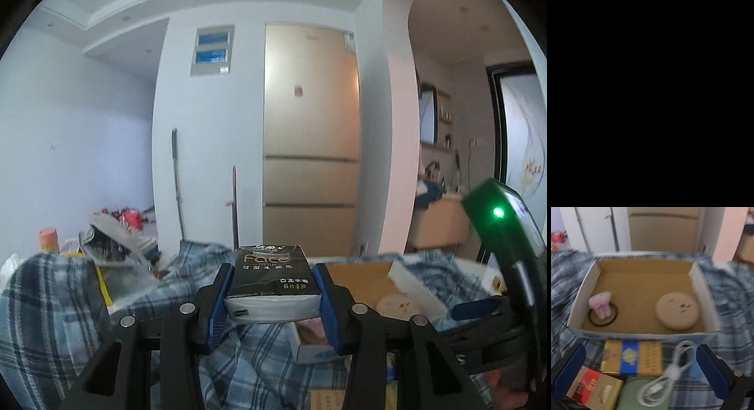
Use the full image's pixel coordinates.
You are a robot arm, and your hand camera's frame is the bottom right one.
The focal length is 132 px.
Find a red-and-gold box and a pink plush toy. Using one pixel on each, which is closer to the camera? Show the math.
Red-and-gold box: at (595, 390), depth ≈ 13.9 cm
Pink plush toy: at (601, 305), depth ≈ 23.3 cm
Depths: 13.9 < 23.3
Answer: red-and-gold box
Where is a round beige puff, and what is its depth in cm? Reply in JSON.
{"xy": [678, 310], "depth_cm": 23.1}
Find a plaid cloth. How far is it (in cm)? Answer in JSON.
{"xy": [743, 313], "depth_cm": 22.2}
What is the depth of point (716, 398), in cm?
14.4
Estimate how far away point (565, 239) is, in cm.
245.9
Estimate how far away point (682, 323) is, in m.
0.215
